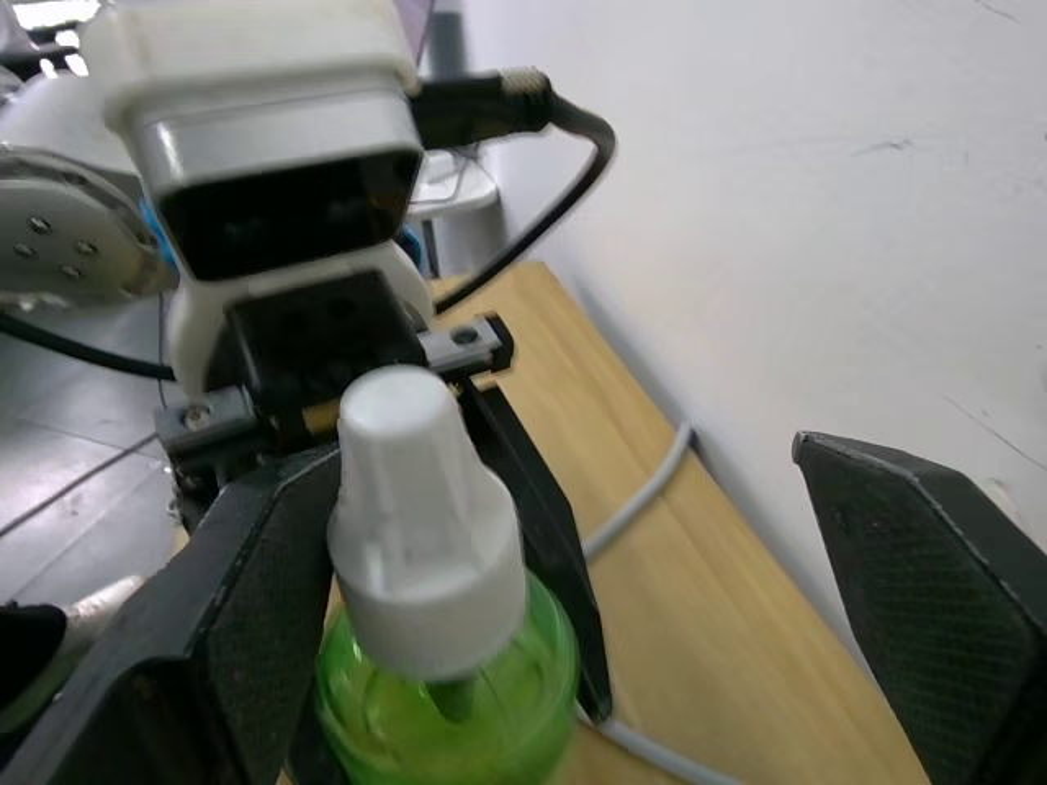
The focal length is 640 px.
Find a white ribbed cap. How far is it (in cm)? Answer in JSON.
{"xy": [422, 535], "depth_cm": 7.9}
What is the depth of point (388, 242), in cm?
13.4
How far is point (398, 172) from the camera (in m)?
0.107
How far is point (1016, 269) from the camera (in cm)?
18.7
